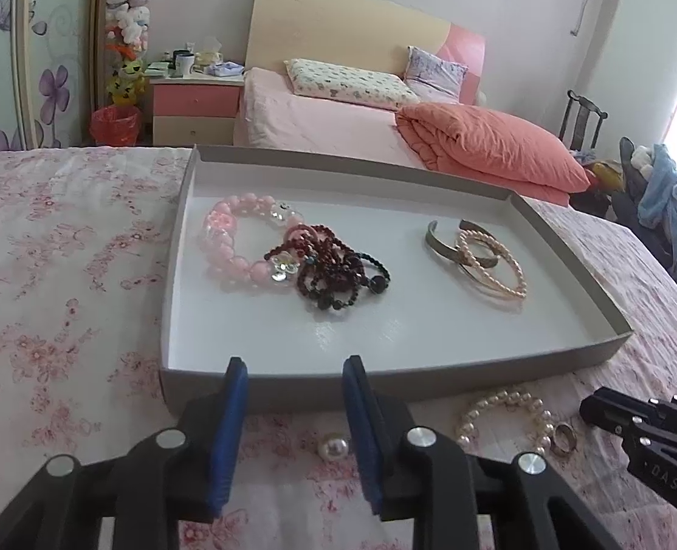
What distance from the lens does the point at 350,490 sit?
14.0 centimetres

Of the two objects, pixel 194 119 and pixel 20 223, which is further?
pixel 194 119

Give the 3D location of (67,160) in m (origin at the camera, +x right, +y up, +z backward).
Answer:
(-0.254, 0.112, -0.275)

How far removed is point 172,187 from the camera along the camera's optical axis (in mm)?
276

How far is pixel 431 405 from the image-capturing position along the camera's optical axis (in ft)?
0.599

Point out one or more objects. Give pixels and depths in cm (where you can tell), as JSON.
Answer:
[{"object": "orange duvet", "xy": [485, 149], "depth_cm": 112.4}, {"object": "pink bead bracelet", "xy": [231, 245]}, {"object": "white pearl earring", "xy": [333, 448], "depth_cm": 14.9}, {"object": "nightstand", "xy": [194, 99], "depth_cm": 159.3}, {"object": "silver ring", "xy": [564, 436]}, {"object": "grey tray", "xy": [418, 373], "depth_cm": 15.4}]

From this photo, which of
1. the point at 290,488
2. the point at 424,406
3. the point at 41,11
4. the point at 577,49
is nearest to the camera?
the point at 290,488

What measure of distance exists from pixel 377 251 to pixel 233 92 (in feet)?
5.561

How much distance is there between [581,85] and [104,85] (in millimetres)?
3484

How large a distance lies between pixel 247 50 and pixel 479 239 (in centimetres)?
194.6

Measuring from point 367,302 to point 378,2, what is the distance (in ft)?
7.134

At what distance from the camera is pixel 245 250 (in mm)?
235

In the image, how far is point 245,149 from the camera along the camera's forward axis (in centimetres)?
28.0

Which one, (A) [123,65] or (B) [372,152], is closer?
(B) [372,152]

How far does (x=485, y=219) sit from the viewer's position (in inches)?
14.34

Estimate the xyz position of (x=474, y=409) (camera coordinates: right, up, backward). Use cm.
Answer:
(7.4, -7.1, -18.2)

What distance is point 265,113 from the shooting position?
1334 mm

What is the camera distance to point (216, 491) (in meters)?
0.064
